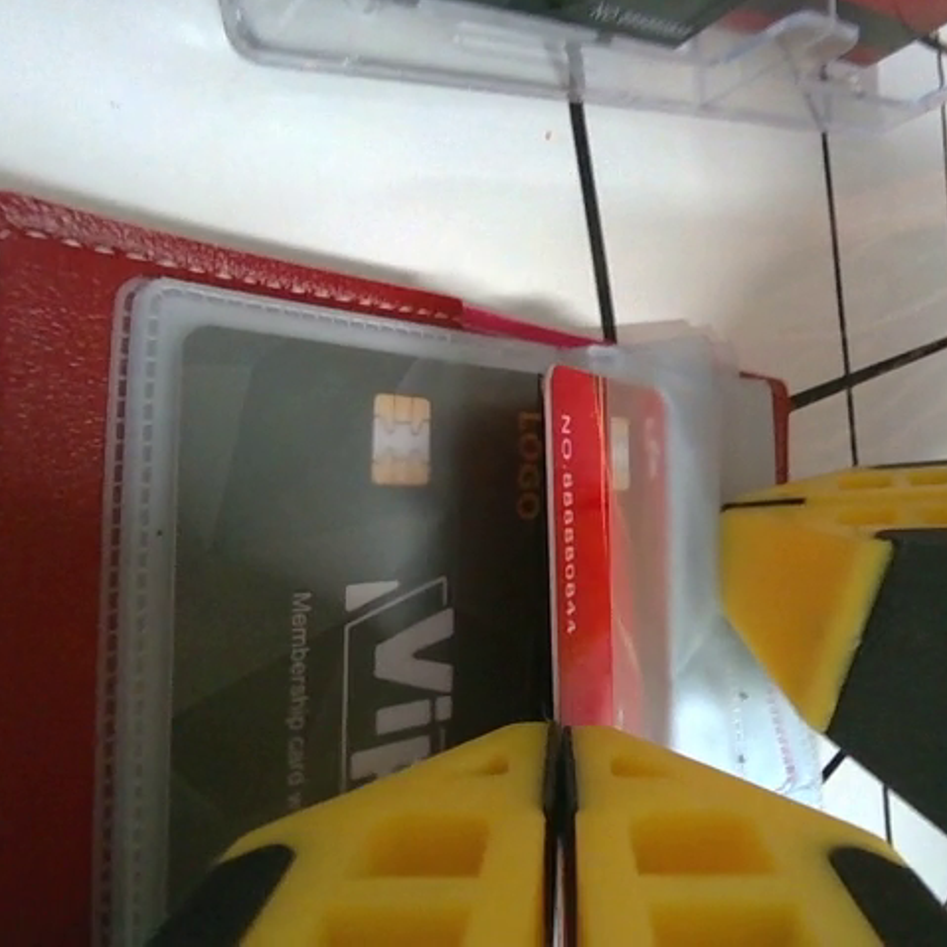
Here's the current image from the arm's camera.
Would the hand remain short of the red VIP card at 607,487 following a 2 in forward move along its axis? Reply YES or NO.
NO

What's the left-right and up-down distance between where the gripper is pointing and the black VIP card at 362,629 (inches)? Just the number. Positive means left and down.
(0.9, -0.6)

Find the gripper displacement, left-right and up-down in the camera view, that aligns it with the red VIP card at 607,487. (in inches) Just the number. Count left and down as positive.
(-0.3, -0.9)

